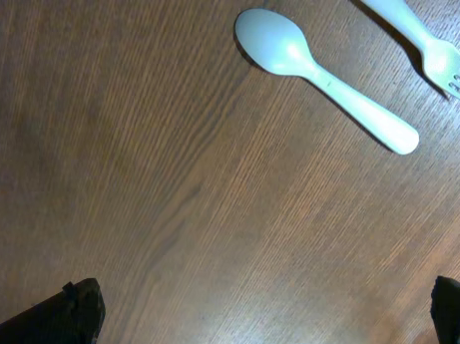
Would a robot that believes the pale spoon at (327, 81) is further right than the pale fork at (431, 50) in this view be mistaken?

yes

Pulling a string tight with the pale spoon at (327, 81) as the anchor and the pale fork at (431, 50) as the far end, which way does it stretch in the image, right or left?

right

